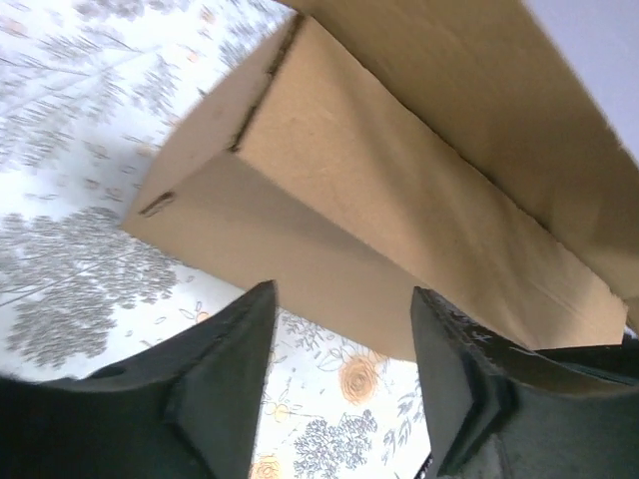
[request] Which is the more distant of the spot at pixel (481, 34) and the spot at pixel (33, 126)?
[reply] The spot at pixel (33, 126)
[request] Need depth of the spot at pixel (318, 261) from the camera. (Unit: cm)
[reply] Approx. 20.1 cm
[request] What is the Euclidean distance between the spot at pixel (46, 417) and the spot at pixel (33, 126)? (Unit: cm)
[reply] Approx. 27.2 cm
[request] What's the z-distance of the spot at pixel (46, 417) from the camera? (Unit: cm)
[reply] Approx. 4.5 cm
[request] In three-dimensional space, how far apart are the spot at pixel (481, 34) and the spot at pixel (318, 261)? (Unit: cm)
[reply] Approx. 11.5 cm
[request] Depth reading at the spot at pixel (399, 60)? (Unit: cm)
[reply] Approx. 15.2 cm
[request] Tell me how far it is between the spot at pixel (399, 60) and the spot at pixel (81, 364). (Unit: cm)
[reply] Approx. 23.5 cm
